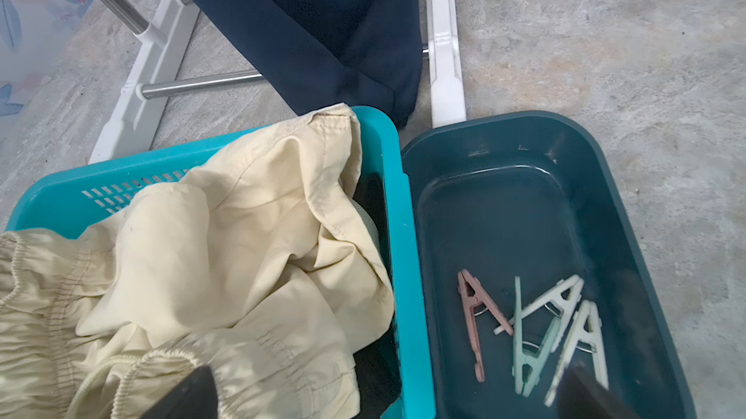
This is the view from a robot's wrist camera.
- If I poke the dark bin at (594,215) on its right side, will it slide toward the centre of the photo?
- Yes.
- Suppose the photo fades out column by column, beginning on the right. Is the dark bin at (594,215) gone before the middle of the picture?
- Yes.
